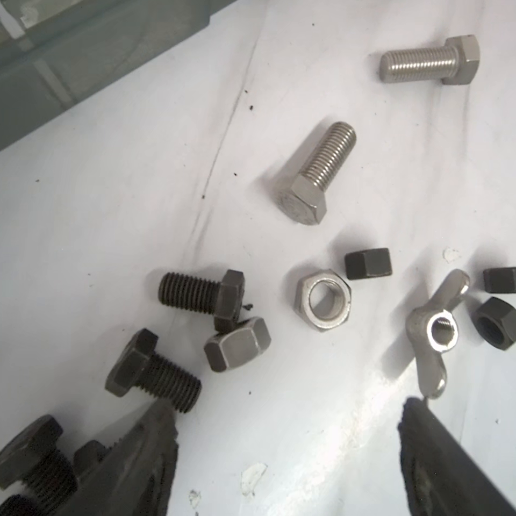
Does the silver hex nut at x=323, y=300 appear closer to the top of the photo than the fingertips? Yes.
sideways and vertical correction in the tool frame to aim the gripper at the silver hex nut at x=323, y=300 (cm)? You'd move 1.8 centimeters to the right and 2.5 centimeters down.
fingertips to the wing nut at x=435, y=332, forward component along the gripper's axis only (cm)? 6.6 centimeters ahead.
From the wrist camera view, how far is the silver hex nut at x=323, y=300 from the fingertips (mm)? 83 millimeters away.
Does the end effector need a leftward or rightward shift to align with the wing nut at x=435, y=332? Pretty sure it's right.
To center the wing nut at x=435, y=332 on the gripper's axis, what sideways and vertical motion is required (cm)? To line the gripper up with the wing nut at x=435, y=332 in its own frame, it should move 7.0 centimeters to the right and 3.4 centimeters down.
